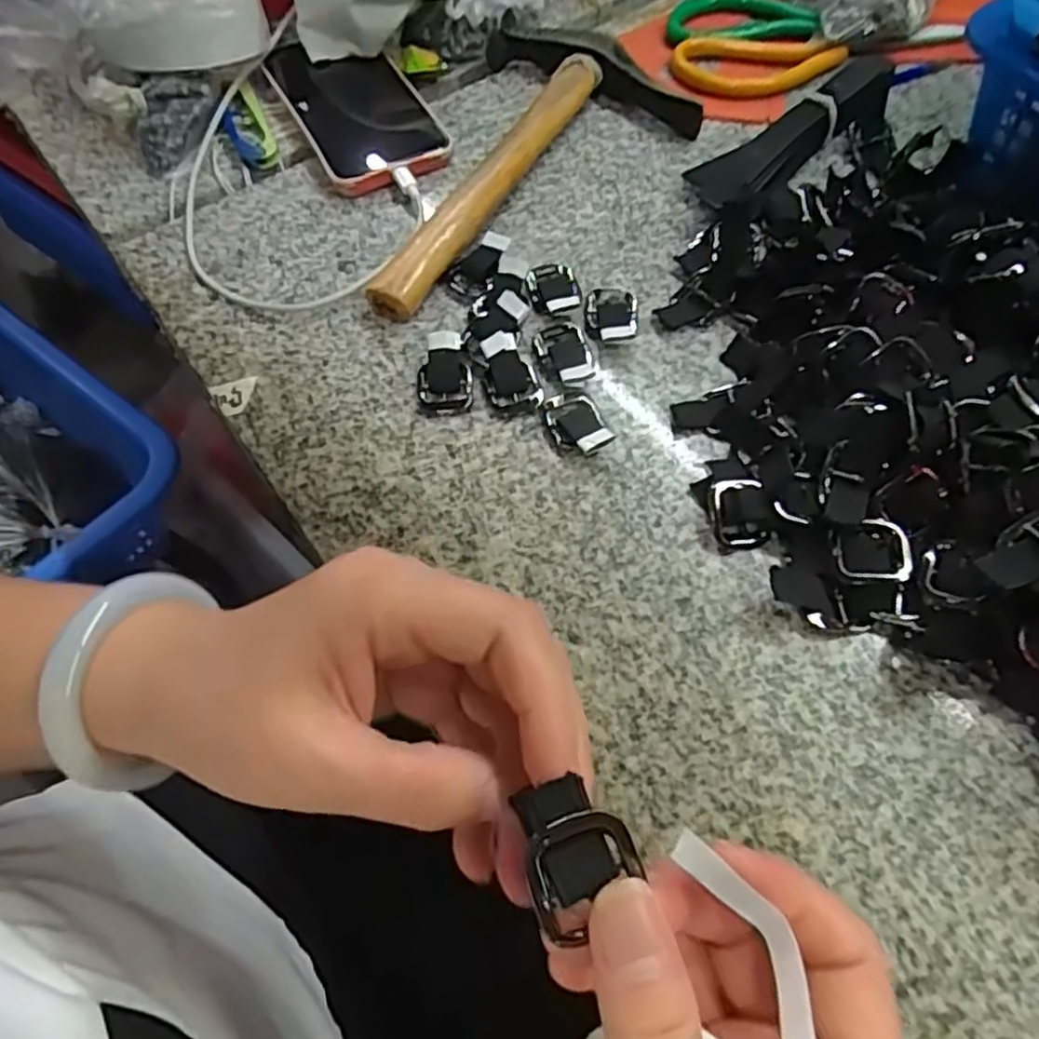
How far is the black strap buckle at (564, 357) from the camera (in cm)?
35.0
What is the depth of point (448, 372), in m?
0.33
